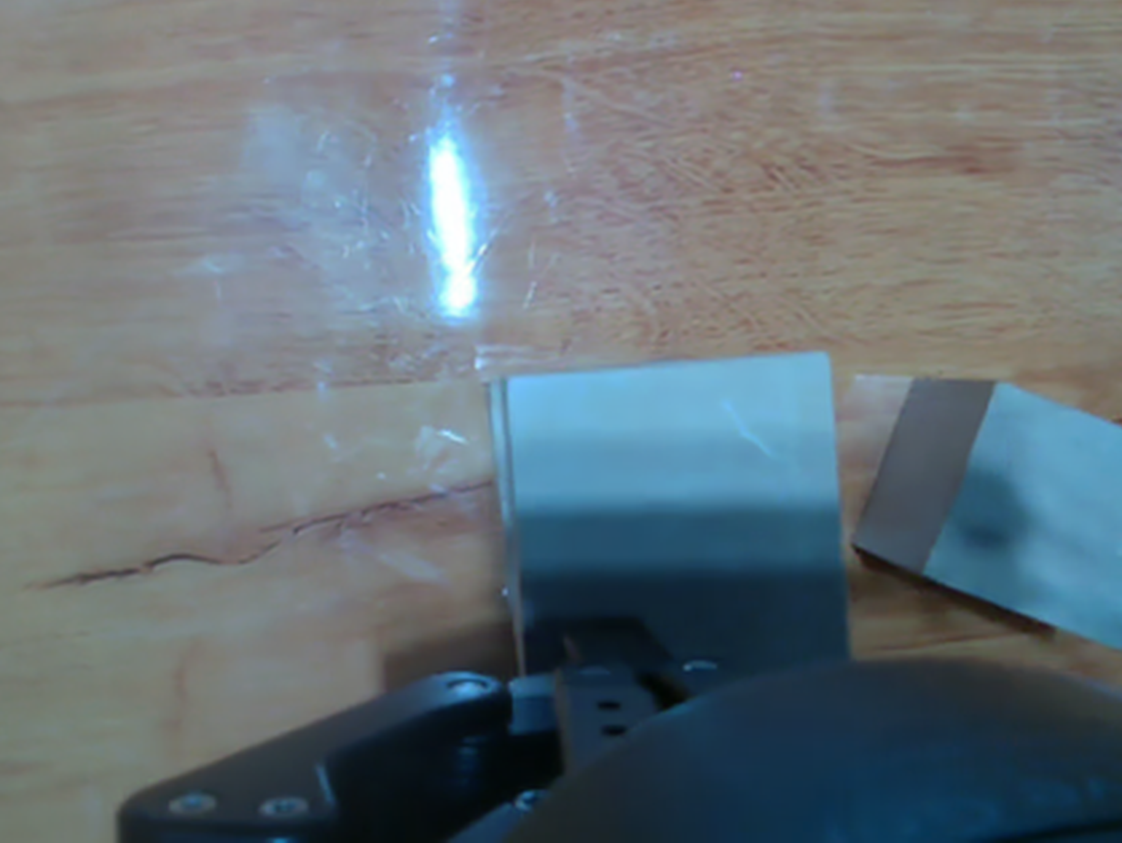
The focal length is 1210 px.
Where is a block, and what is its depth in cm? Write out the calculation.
Position in the image: (1032, 498)
Edge pixels: (991, 603), (1063, 406)
Size in the image = sqrt((1063 - 991)**2 + (603 - 406)**2) = 210 px
Real size ~ 5.6 cm
Distance from the camera = focal length * real size / size in the image = 1210 * 5.6 / 210 = 32.3 cm
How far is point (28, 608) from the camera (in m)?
0.406
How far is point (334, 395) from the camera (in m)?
0.400
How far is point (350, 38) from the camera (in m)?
0.398
